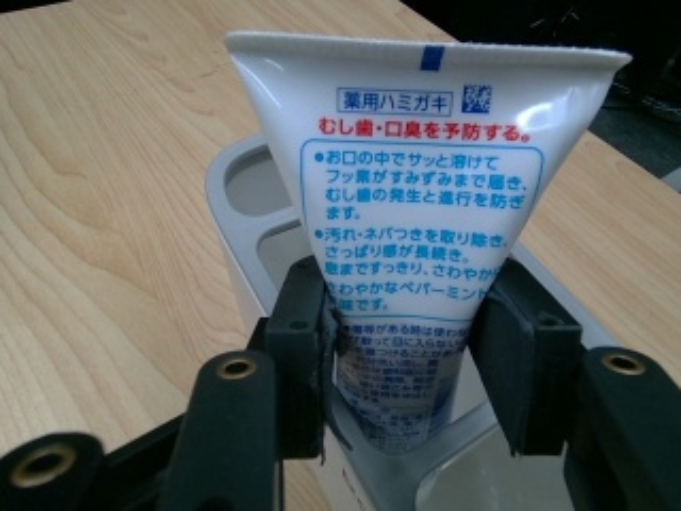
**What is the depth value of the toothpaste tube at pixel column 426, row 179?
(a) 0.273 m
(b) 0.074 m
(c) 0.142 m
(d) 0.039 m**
(b)

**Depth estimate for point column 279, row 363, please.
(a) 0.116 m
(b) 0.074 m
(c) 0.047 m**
(b)

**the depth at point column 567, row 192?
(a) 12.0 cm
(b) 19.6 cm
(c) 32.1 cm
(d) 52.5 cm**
(c)

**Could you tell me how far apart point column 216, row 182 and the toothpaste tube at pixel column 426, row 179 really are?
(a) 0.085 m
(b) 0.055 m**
(a)

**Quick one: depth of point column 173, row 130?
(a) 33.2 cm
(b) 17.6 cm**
(a)

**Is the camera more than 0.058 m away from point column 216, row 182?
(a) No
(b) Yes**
(b)

